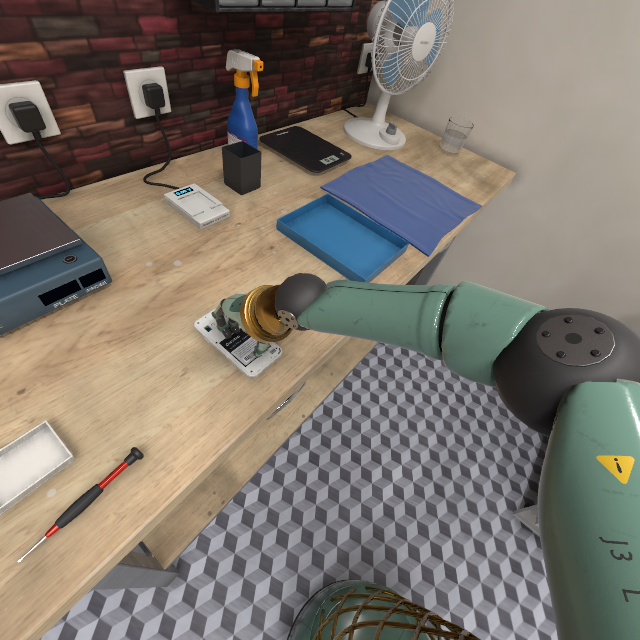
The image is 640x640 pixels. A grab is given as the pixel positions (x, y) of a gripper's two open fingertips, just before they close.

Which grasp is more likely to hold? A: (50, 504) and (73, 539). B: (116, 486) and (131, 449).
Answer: A

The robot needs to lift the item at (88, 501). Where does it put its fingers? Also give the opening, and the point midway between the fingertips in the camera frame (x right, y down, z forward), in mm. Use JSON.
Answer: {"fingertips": [[78, 489], [97, 512]], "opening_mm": 36, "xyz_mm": [-249, 194, 354]}

